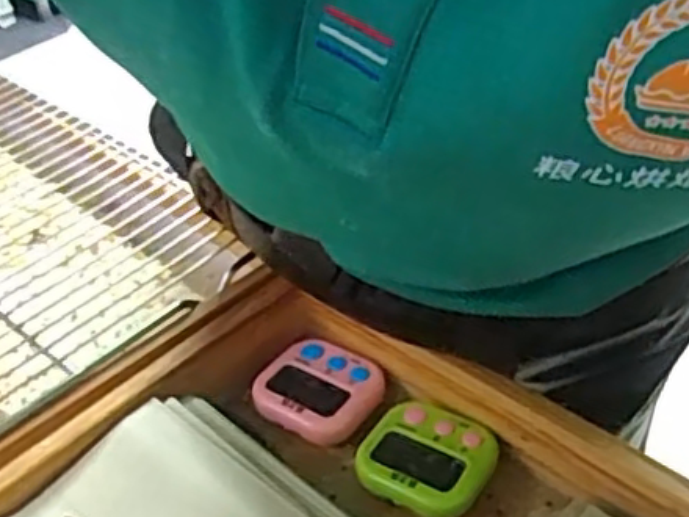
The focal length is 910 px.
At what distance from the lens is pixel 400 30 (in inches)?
9.07

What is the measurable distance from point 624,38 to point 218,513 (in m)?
0.30

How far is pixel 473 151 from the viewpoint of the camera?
244 mm

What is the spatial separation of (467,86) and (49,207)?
54.7cm

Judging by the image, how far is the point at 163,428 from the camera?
45.7cm

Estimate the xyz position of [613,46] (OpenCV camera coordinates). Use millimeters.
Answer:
(60, -48, 202)

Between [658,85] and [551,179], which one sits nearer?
[658,85]

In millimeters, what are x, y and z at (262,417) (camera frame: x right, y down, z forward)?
(-44, 85, 487)

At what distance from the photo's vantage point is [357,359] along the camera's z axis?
51.0 centimetres

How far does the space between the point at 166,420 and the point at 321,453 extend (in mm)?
83

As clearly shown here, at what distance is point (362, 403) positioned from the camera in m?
0.49

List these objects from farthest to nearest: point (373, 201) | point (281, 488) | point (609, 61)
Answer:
point (281, 488) > point (373, 201) > point (609, 61)

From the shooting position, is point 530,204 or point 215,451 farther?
point 215,451

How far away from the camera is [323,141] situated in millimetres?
264

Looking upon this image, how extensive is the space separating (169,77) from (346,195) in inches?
2.67

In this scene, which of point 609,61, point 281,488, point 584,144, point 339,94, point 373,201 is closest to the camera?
point 609,61

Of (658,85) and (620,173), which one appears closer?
(658,85)

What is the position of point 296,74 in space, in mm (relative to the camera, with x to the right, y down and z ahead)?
(-13, -51, 252)

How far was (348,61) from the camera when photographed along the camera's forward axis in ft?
0.79

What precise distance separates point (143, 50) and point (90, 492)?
239 millimetres

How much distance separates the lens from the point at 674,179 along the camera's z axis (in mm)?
247

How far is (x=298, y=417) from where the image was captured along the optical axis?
1.590ft

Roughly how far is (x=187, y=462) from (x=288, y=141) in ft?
0.75
